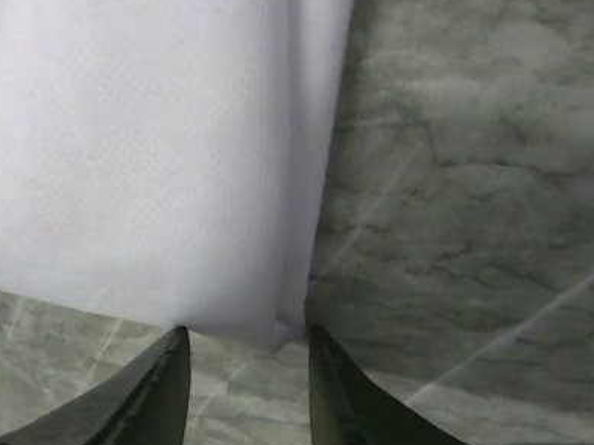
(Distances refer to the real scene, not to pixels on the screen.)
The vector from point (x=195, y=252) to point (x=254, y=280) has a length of 1.3 cm.
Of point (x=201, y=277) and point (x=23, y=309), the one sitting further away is point (x=23, y=309).
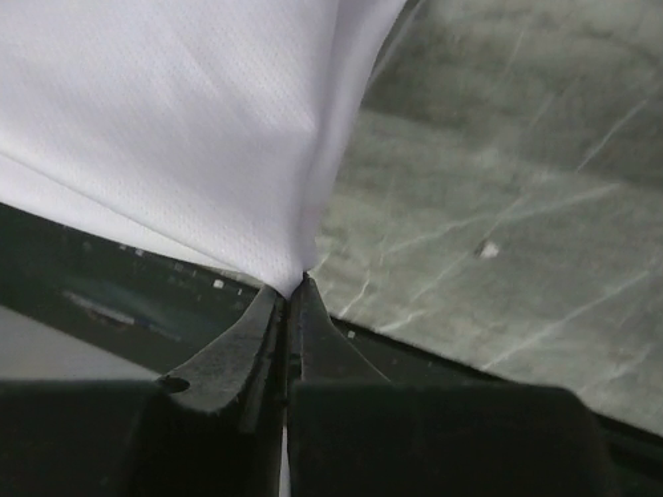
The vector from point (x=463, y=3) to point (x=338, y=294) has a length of 14.8 cm.
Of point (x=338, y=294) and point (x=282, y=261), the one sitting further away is point (x=338, y=294).
